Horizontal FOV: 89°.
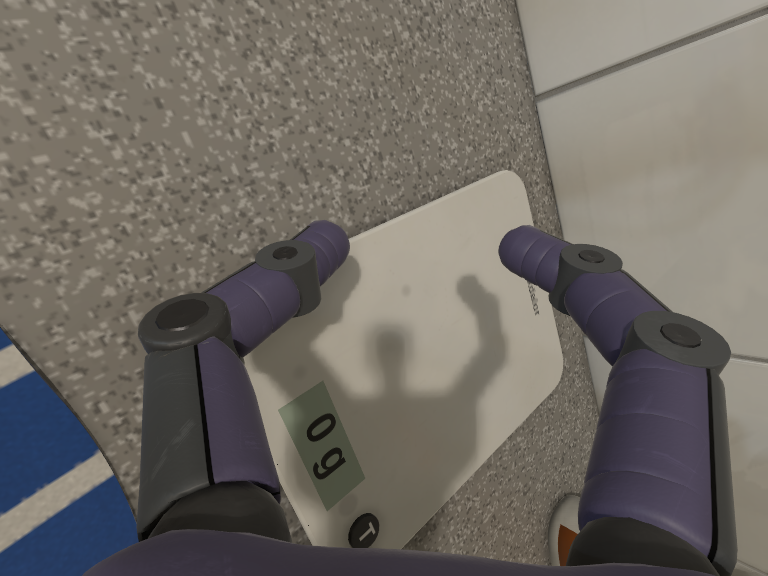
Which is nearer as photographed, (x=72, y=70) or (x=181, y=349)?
(x=181, y=349)

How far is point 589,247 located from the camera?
115 mm

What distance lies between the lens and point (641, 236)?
0.278 metres

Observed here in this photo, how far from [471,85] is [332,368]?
0.664 feet

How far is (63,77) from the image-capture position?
5.46 inches

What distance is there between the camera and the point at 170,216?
0.160 metres

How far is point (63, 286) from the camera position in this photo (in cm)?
14.2

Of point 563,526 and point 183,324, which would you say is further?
point 563,526

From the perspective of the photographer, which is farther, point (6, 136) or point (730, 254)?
point (730, 254)

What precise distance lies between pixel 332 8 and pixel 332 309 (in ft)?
0.497

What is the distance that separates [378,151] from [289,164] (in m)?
0.054

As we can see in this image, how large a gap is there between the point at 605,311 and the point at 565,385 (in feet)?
0.917

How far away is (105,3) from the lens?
14.5 centimetres

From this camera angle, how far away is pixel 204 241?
6.61 inches

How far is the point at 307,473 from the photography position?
0.596 ft

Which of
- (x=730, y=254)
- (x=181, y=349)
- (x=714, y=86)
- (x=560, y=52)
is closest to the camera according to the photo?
(x=181, y=349)

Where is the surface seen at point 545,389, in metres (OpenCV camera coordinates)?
(0.121, 0.076, 0.292)

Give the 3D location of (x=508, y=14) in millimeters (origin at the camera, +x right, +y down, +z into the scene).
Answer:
(87, -192, 274)

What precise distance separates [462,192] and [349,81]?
87mm

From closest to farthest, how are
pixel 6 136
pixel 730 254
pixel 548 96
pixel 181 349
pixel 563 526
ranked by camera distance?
pixel 181 349
pixel 6 136
pixel 730 254
pixel 548 96
pixel 563 526

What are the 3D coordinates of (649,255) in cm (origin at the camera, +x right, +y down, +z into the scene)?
(19.0, -2.3, 27.9)

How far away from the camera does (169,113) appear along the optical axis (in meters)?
0.158

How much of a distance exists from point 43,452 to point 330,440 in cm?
10.8
